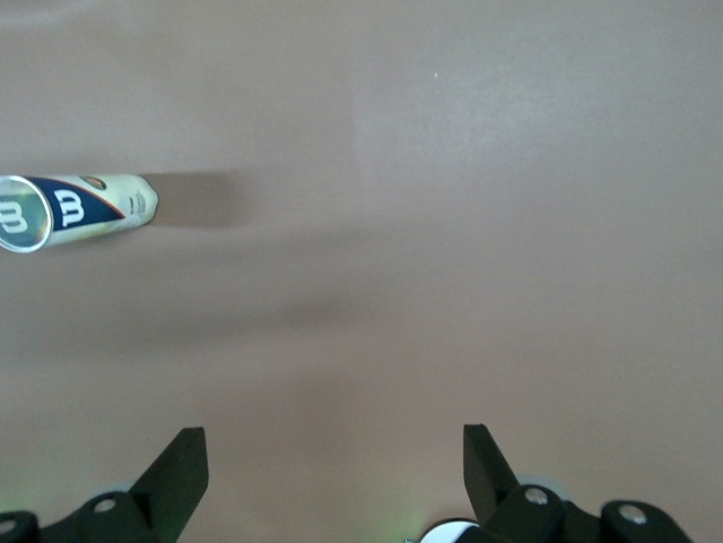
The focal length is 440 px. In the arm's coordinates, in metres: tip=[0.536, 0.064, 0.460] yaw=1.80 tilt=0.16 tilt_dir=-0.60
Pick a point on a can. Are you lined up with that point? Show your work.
Can: pixel (46, 212)
Spot straight below the gripper: (392, 242)
Gap right in the image ≈ -0.342 m
Gap up in the image ≈ 0.061 m
Image right, in the arm's axes = (cos(yaw), sin(yaw)) = (cos(1.80), sin(1.80)) = (-0.227, 0.974)
Image up, in the arm's axes = (-sin(yaw), cos(yaw)) = (-0.974, -0.227)
Move = gap right × image right + gap up × image up = -0.342 × (-0.227, 0.974) + 0.061 × (-0.974, -0.227) = (0.018, -0.347) m
Goal = tip + move = (0.536, 0.064) + (0.018, -0.347) = (0.554, -0.283) m
Distance to move = √(0.018² + (-0.347)²) = 0.347 m
Lined up (within 0.02 m)? 0.347 ≥ 0.02, so no
